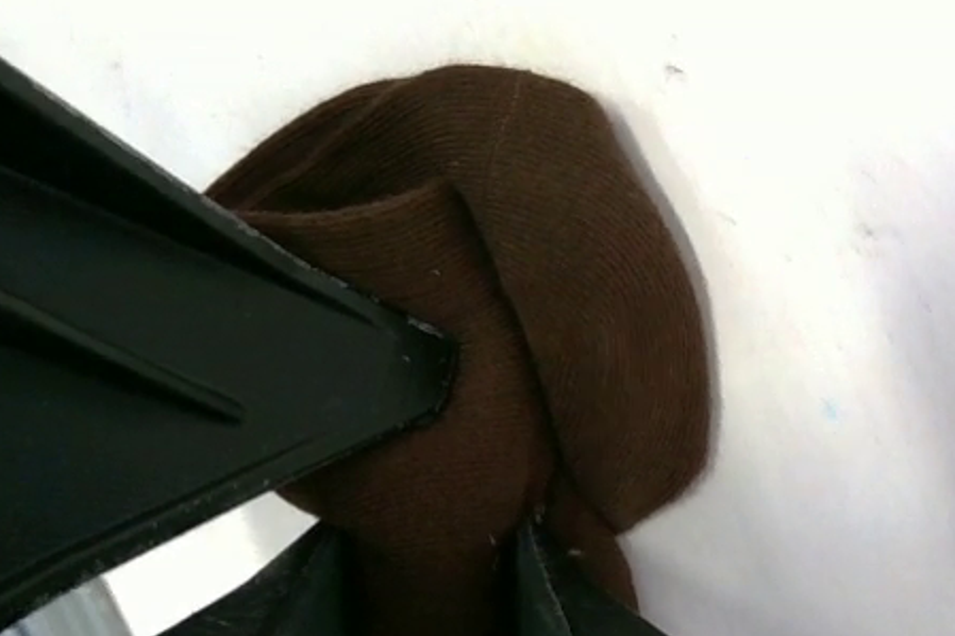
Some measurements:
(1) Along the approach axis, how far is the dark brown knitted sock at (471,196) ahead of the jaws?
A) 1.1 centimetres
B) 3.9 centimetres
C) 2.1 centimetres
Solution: C
